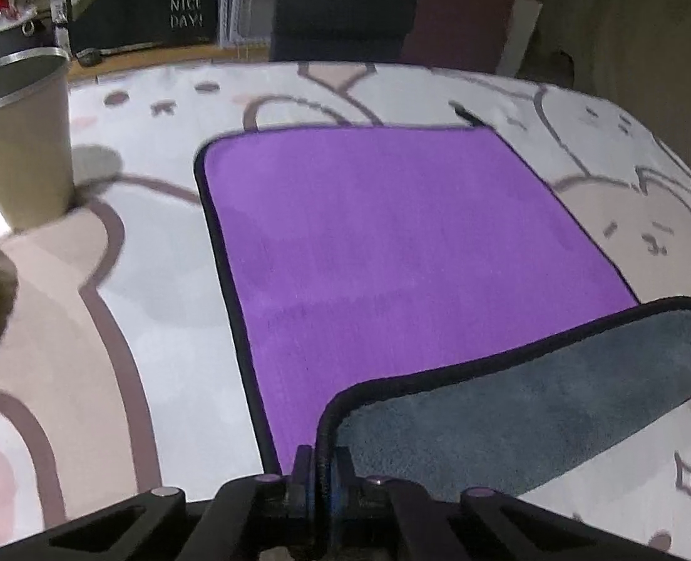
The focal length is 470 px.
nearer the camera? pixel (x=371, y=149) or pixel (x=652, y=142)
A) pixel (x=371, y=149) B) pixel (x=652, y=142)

A) pixel (x=371, y=149)

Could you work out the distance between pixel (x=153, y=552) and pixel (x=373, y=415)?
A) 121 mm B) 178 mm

A) 121 mm

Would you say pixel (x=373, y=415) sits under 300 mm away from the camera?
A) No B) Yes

B) Yes

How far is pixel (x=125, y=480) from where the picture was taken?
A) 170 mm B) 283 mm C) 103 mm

A) 170 mm

